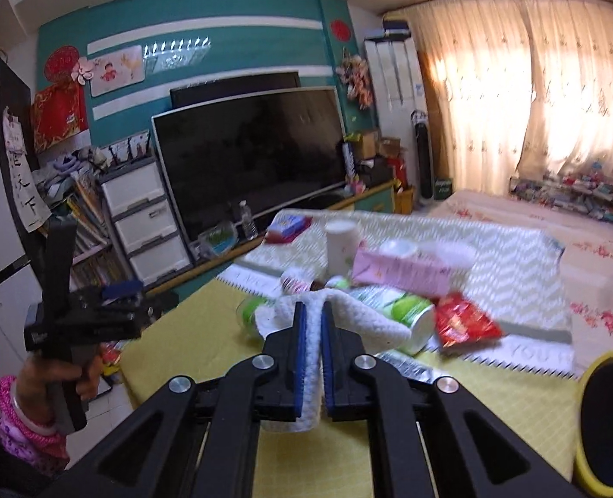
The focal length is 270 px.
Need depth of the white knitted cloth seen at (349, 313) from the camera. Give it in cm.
About 14.2 cm.
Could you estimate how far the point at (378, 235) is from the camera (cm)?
About 52.1 cm.
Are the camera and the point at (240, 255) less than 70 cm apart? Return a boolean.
False
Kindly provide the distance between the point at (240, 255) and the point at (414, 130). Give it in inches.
It comes to 74.7 in.
